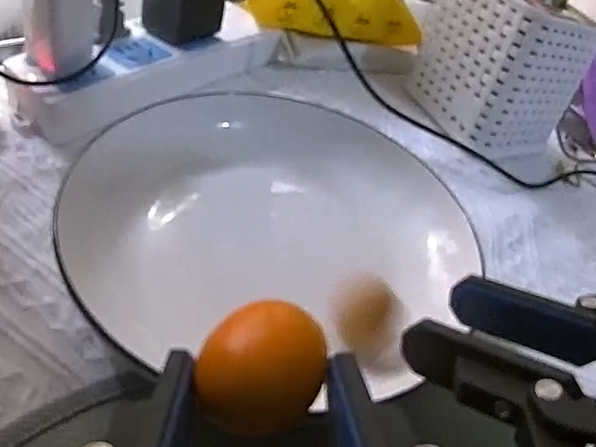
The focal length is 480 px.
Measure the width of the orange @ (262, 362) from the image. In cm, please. 2.9
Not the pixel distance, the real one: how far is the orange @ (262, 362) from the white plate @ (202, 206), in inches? 4.8
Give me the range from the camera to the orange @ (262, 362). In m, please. 0.107
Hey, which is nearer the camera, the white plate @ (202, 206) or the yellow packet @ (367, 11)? white plate
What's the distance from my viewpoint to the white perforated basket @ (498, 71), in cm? 25.7
